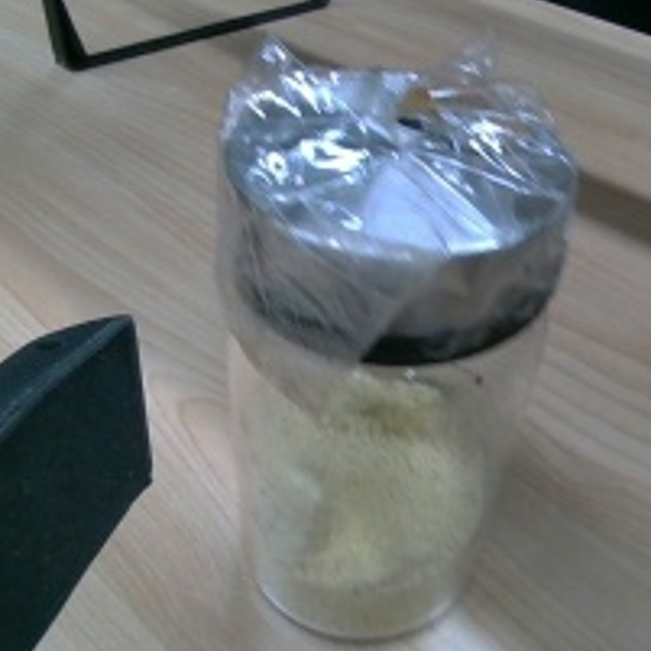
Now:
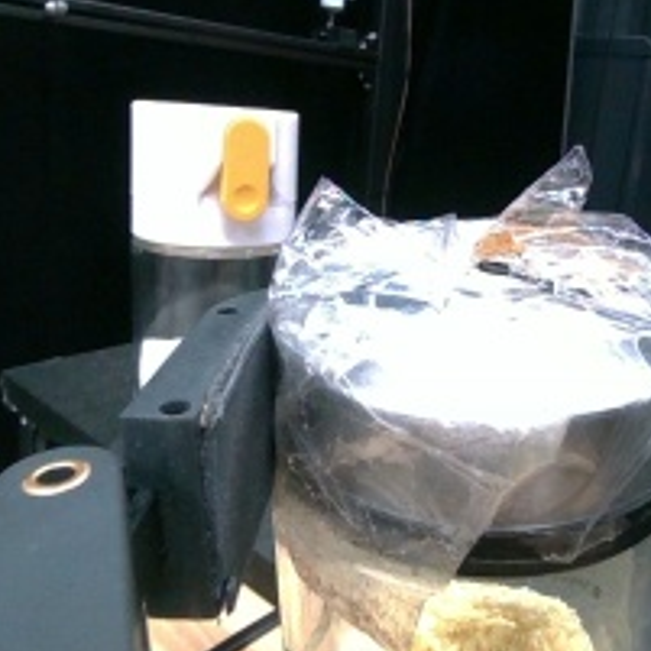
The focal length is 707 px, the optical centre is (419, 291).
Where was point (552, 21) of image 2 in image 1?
out of view
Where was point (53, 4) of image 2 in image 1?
out of view
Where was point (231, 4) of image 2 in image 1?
out of view
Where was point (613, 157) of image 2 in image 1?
out of view
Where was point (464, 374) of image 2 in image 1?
moved
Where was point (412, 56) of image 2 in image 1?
out of view
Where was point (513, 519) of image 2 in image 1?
moved
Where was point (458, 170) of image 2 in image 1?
out of view
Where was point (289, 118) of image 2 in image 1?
out of view
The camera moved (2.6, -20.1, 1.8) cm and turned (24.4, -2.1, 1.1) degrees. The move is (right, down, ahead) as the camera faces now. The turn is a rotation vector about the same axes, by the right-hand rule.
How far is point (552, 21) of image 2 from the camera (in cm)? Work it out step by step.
Same point in image 1: out of view, so can't triangulate
Estimated depth ≈ 132.0 cm
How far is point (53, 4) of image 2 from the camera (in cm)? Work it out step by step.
Same point in image 1: out of view, so can't triangulate
Estimated depth ≈ 97.6 cm
